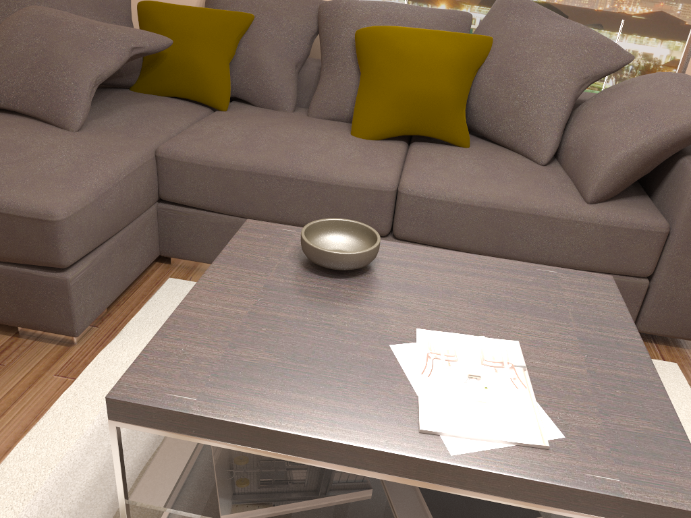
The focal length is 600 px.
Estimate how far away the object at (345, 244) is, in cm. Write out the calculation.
Edges: (300, 243), (379, 243)
True size ~ 22.0 cm
Size in pixels = 379 - 300 = 79 px
Depth = focal length * true size / size in pixels = 600 * 22.0 / 79 = 167.1 cm
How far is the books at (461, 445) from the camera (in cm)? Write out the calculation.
Edges: (390, 348), (564, 436)
True size ~ 40.6 cm
Size in pixels = sqrt((564 - 390)**2 + (436 - 348)**2) = 195 px
Depth = focal length * true size / size in pixels = 600 * 40.6 / 195 = 124.9 cm
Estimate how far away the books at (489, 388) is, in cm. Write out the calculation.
Edges: (418, 398), (535, 398)
True size ~ 24.5 cm
Size in pixels = 535 - 418 = 117 px
Depth = focal length * true size / size in pixels = 600 * 24.5 / 117 = 125.6 cm
